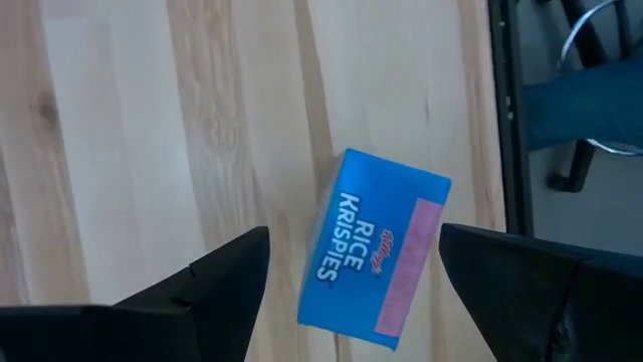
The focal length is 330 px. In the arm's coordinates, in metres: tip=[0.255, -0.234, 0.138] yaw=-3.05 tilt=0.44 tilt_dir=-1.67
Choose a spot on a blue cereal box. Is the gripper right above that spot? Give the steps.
Blue cereal box: at (374, 249)
Where the gripper would land: (346, 236)
Offset right in the image ~ 0.011 m
Offset up in the image ~ -0.006 m
Image right, in the arm's axes = (cos(yaw), sin(yaw)) = (cos(-3.05), sin(-3.05)) = (-0.996, -0.091)
Image up, in the arm's axes = (-sin(yaw), cos(yaw)) = (0.091, -0.996)
Move = offset right * image right + offset up * image up = 0.011 * (-0.996, -0.091) + (-0.006) * (0.091, -0.996) = (-0.012, 0.005) m
New position = tip + move = (0.255, -0.234) + (-0.012, 0.005) = (0.243, -0.229) m
Length of the move = sqrt((-0.012)**2 + 0.005**2) = 0.013 m
Lined up (within 0.02 m)? 0.013 < 0.02, so yes
